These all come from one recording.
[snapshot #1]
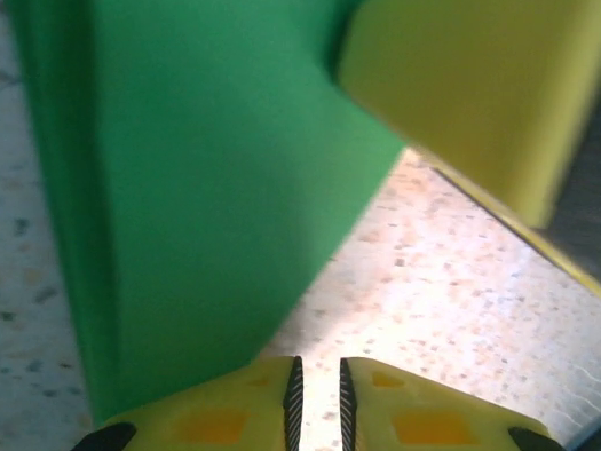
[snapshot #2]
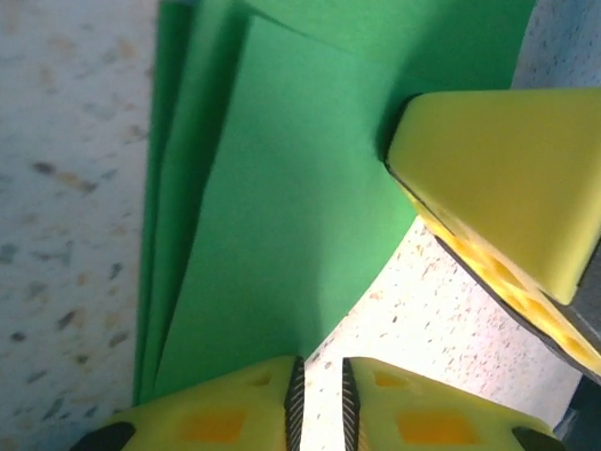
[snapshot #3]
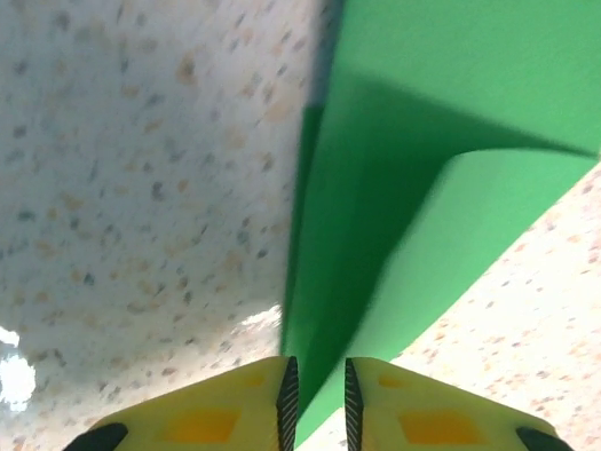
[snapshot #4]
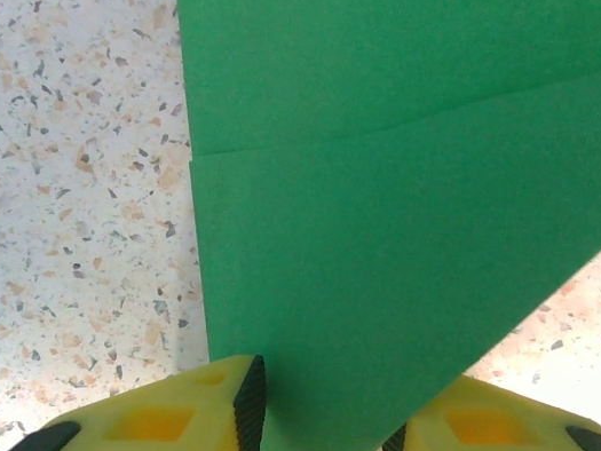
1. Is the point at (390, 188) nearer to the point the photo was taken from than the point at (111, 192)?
yes
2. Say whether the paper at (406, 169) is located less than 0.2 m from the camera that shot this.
yes
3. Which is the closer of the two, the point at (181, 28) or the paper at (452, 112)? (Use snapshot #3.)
the point at (181, 28)
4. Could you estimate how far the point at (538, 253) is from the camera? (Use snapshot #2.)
0.068 m
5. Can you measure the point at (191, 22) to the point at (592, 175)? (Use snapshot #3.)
0.130 m
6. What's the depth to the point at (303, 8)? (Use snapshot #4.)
0.094 m
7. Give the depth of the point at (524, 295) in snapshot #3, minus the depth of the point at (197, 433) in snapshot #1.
0.077 m
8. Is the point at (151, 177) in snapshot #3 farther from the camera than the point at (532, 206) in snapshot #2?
yes
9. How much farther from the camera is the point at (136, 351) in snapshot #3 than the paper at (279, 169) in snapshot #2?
0.030 m
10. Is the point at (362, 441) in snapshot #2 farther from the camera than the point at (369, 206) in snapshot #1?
no
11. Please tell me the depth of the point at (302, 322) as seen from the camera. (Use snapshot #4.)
0.091 m
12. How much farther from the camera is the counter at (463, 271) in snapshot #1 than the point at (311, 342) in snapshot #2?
0.036 m
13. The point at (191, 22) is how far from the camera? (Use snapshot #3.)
0.087 m
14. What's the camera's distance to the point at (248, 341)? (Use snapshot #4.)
0.098 m
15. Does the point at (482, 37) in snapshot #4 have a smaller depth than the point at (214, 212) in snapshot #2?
no
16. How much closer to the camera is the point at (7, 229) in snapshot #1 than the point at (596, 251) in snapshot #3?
0.093 m
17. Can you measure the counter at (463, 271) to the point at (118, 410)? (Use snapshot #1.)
0.099 m
